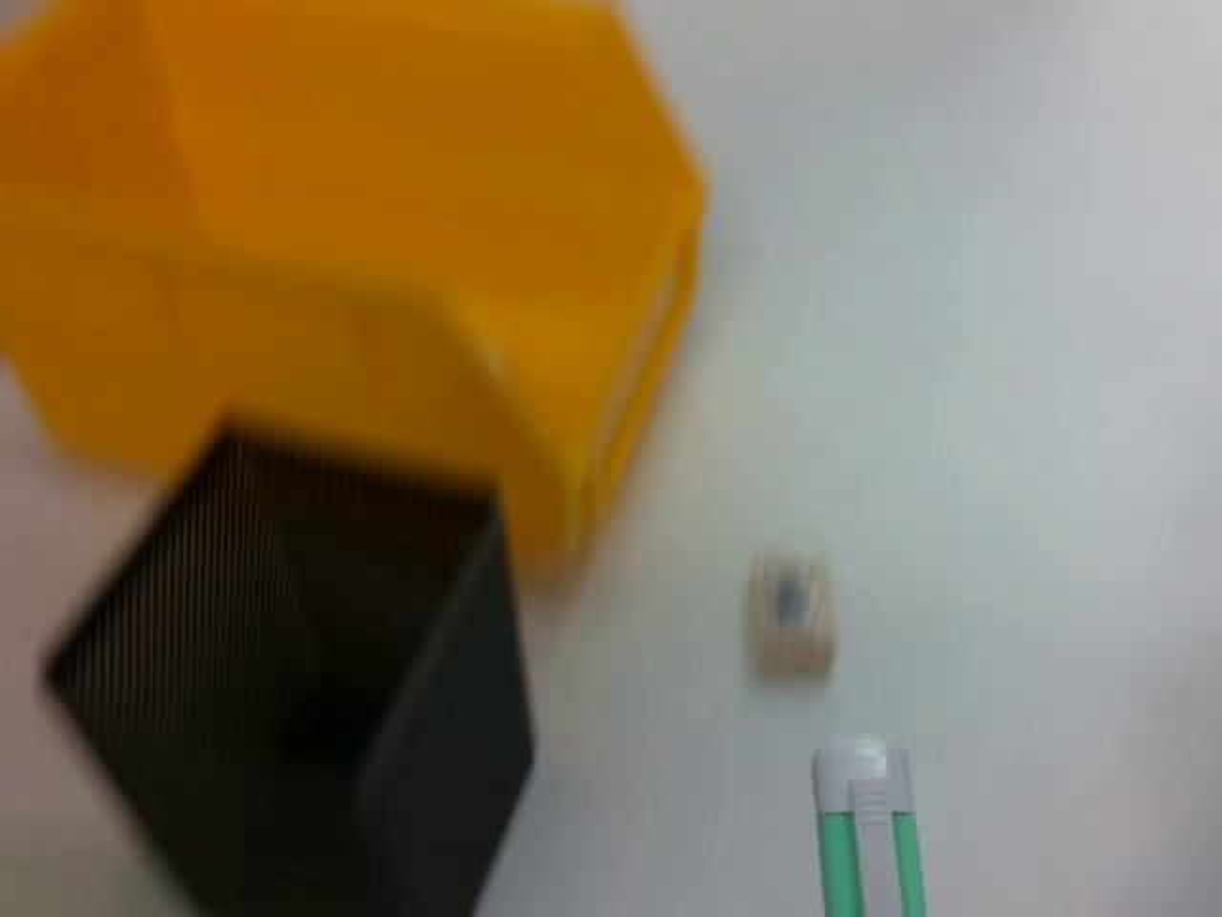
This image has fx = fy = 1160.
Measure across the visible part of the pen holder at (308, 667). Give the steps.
Physical span ≈ 11.0 cm
Opposite edges: (46, 674), (524, 674)
Span in pixels = 524 - 46 = 478 px
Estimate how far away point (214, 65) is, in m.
0.43
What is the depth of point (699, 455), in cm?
41.0
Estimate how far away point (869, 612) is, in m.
0.36
